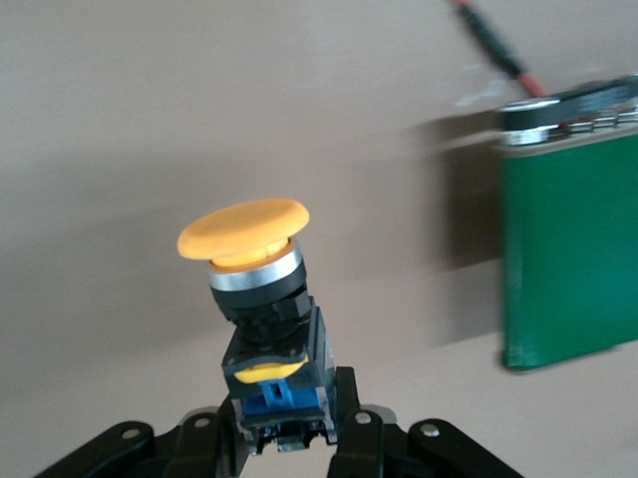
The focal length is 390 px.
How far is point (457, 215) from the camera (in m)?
0.289
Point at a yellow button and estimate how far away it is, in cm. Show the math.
Pixel: (237, 236)
Edges: (179, 252), (308, 216)
Apparent span = √((308 - 179)² + (252 - 216)²) = 134 px
True span ≈ 3.7 cm
Depth = focal length × true span / apparent span = 390 × 3.7 / 134 = 10.8 cm
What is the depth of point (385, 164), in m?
0.266
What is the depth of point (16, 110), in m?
0.217
